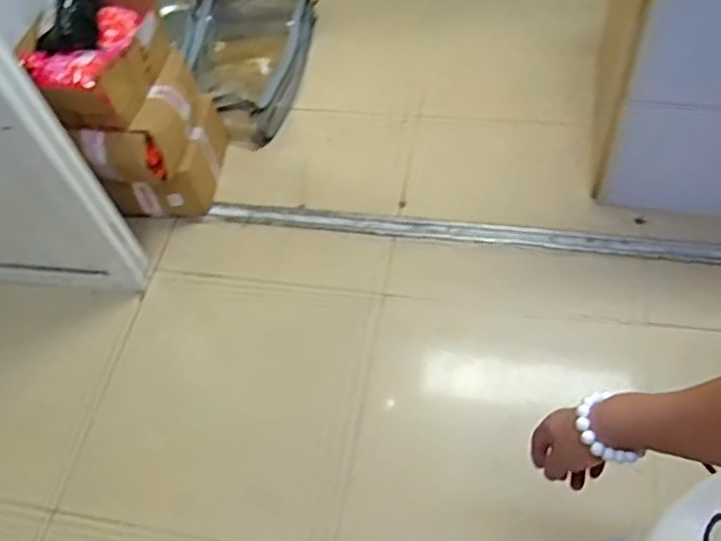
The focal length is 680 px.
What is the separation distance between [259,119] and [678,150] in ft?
3.680

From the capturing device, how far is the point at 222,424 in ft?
5.337

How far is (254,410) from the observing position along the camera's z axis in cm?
163.8

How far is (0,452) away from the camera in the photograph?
5.218 ft

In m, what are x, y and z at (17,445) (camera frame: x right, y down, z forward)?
(-0.796, 0.405, 1.599)

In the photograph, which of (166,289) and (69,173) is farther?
(166,289)

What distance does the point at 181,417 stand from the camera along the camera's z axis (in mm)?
1628

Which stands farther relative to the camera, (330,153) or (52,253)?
(330,153)

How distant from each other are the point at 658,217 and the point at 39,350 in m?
1.617

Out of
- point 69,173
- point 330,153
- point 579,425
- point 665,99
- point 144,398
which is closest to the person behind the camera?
point 579,425

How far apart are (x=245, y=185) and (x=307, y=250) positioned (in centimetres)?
35.5

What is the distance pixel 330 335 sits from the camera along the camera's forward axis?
166.2 centimetres

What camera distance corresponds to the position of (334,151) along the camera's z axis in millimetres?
1996

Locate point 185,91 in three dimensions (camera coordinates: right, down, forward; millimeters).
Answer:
(-436, -446, 1668)

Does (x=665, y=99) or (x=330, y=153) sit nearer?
(x=665, y=99)

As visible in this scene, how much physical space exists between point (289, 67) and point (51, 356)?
1116 millimetres

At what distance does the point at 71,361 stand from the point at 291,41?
1.185 metres

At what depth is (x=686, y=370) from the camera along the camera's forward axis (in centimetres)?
157.3

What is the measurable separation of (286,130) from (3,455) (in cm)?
109.9

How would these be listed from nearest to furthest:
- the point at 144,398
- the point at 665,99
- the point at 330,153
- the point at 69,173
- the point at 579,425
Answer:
the point at 579,425, the point at 69,173, the point at 665,99, the point at 144,398, the point at 330,153

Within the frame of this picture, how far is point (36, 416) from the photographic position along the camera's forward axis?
5.355ft

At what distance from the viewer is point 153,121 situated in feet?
5.066

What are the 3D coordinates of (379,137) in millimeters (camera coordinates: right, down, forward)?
(55, -398, 2004)
